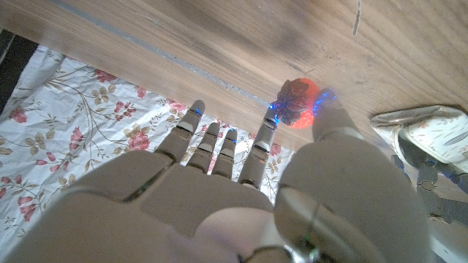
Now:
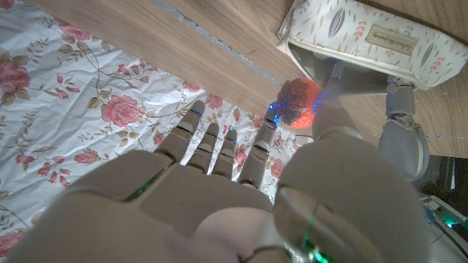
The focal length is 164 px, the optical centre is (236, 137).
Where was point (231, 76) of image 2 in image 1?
[298, 135]
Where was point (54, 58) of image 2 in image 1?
[164, 126]
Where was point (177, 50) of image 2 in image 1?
[254, 118]
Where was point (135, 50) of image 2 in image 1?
[217, 115]
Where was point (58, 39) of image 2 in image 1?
[167, 113]
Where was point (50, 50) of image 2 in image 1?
[161, 121]
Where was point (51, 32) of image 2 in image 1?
[164, 108]
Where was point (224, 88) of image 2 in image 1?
[286, 140]
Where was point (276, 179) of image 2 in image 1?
hidden
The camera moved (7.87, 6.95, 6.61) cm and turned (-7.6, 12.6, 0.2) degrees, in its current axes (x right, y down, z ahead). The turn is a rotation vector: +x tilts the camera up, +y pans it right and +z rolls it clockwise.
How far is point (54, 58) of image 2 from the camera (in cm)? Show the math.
In image 1: (164, 126)
Lens distortion: small, but non-square pixels can throw off triangulation
Estimated depth ≈ 36.1 cm
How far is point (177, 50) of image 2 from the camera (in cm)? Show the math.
In image 1: (254, 118)
Lens distortion: small, but non-square pixels can throw off triangulation
Estimated depth ≈ 34.7 cm
